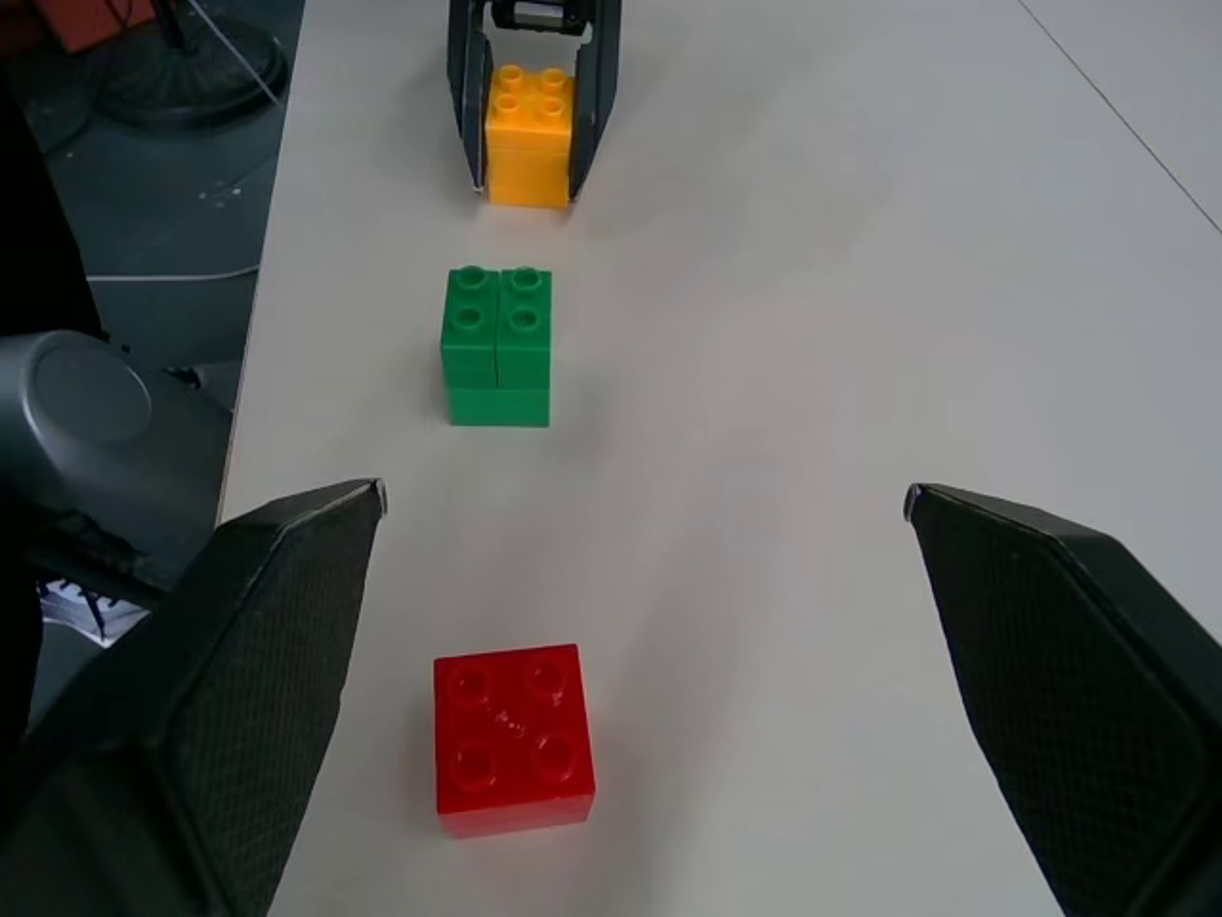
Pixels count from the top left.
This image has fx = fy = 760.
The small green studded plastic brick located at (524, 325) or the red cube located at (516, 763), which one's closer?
red cube
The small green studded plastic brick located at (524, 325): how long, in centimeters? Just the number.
3.4
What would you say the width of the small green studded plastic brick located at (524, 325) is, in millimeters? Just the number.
15
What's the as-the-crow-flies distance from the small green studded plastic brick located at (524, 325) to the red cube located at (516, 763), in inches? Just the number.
4.5
